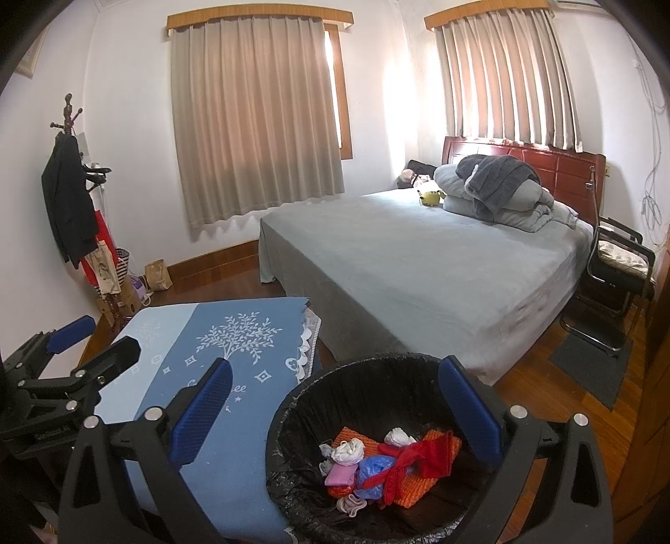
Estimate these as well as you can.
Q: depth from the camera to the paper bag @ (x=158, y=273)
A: approx. 1.90 m
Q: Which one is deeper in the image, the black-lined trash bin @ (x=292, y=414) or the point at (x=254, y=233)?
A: the point at (x=254, y=233)
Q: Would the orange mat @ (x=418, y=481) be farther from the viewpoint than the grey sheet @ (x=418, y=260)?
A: nope
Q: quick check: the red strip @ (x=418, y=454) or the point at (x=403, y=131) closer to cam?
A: the red strip @ (x=418, y=454)
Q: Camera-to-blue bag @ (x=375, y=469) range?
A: approx. 0.33 m
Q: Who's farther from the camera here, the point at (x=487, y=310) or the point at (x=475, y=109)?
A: the point at (x=475, y=109)
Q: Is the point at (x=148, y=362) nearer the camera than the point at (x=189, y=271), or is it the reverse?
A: the point at (x=148, y=362)
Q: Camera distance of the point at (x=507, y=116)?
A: approx. 1.56 m
